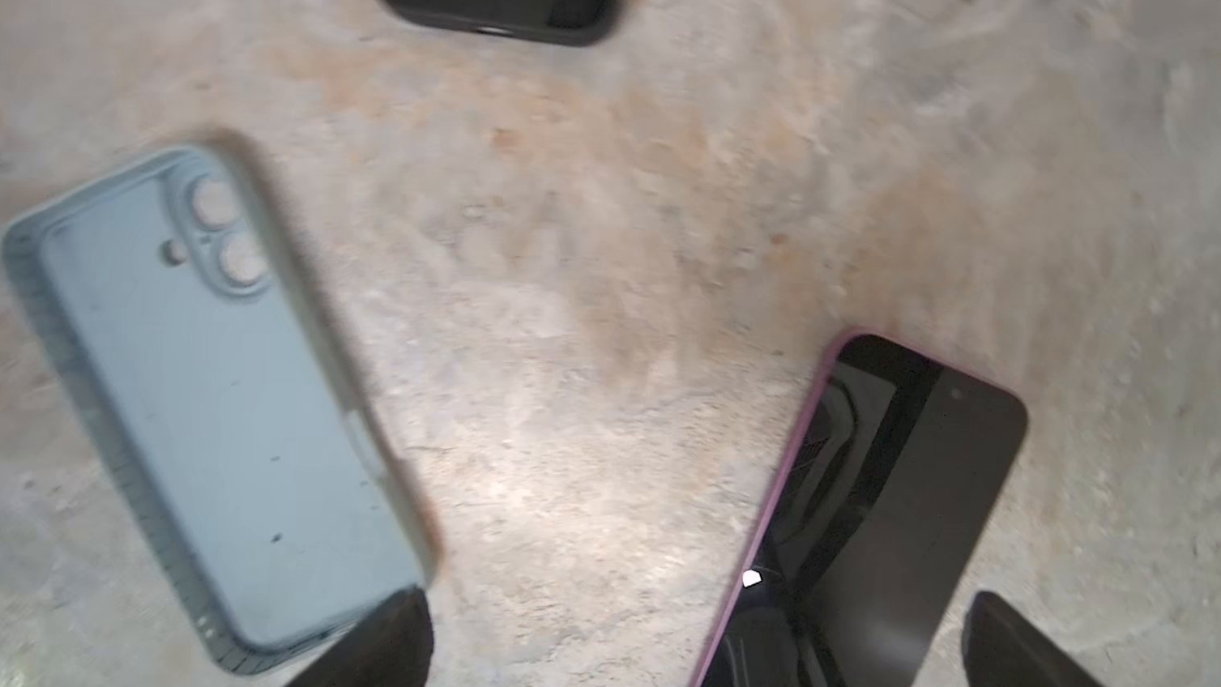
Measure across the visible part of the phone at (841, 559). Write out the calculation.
Physical size ≈ 7.2 cm
Edges: (757, 525), (947, 603)
Size in pixels = √((947 − 757)² + (603 − 525)²) = 205 px
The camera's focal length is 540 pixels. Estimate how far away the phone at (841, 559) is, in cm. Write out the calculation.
Distance = focal length × physical size ÷ size in pixels = 540 × 7.2 ÷ 205 = 19.0 cm
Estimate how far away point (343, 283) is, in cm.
17.3
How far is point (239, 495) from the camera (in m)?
0.178
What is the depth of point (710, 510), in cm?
18.9
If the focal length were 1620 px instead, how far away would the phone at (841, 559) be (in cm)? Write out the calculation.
Distance = focal length × physical size ÷ size in pixels = 1620 × 7.2 ÷ 205 = 56.9 cm
